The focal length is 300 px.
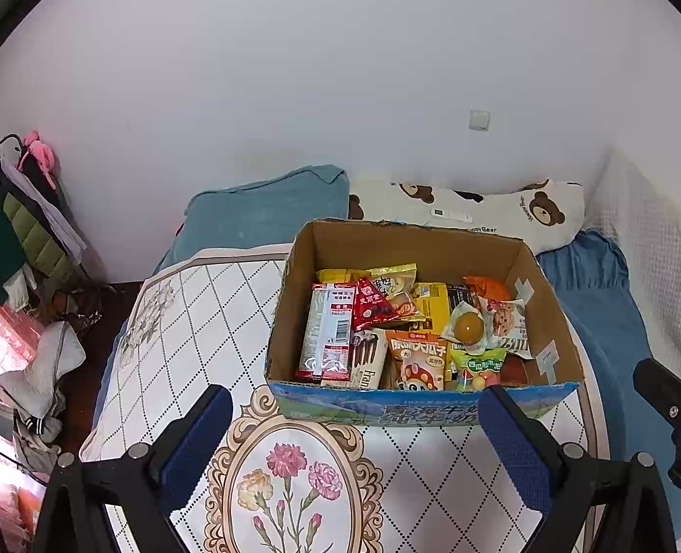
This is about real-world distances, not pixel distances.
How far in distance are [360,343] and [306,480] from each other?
174mm

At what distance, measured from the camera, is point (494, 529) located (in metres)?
0.21

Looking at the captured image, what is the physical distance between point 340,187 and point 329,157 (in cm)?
13.1

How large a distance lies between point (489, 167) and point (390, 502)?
1186 mm

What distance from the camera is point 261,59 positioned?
83.2cm

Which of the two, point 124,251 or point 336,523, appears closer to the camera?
point 336,523

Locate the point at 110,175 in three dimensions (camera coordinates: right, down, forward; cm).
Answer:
(-114.1, -52.5, 112.2)

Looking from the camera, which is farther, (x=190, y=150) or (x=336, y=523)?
(x=190, y=150)

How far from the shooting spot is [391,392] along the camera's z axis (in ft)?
0.76

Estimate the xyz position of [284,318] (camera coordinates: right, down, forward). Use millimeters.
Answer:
(-59, 43, 313)

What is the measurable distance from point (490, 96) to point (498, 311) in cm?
92.7

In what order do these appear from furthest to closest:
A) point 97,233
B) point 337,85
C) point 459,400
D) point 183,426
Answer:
point 97,233 → point 337,85 → point 459,400 → point 183,426

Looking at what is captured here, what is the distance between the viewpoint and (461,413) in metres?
0.27

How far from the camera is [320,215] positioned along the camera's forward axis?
3.526 ft

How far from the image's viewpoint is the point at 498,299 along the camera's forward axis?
38.5cm

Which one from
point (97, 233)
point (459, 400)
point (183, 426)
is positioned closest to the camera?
point (183, 426)

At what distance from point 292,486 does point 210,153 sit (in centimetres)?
120.9

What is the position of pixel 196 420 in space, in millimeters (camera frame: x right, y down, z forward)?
(-47, 45, 80)

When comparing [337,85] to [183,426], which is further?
[337,85]

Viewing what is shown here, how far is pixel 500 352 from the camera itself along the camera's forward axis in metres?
0.33

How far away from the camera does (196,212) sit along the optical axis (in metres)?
1.16

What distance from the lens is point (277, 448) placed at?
0.30m

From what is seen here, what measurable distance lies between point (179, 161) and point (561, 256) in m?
1.61
